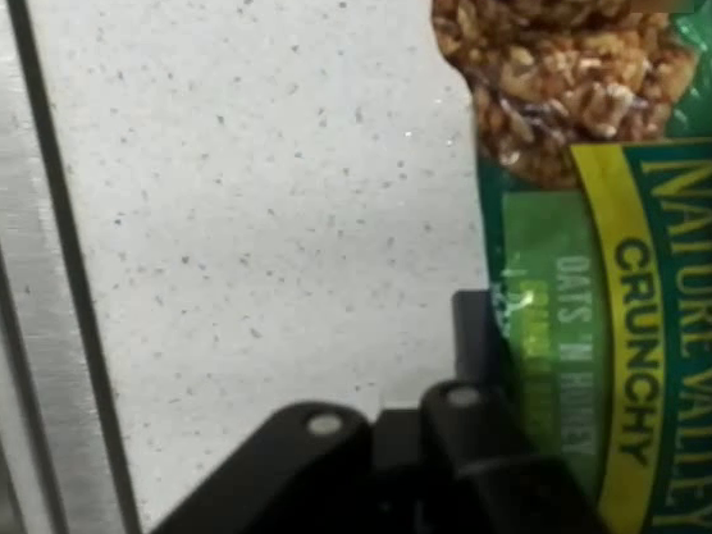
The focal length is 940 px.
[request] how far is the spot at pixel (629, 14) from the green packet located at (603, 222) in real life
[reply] 3.2cm or so.
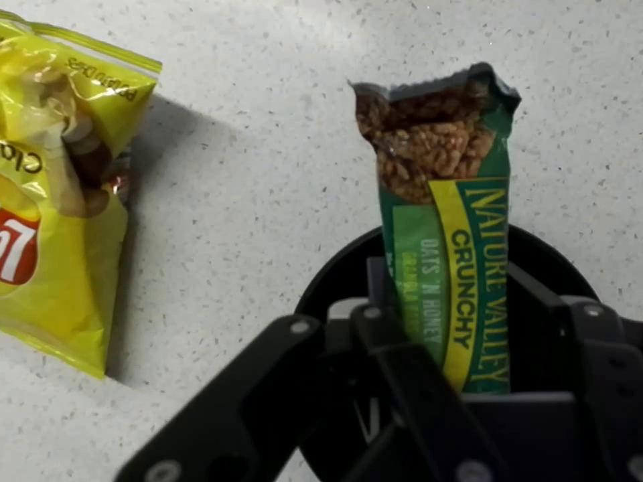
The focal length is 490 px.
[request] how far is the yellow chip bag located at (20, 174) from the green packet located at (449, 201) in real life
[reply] 18.7cm or so.
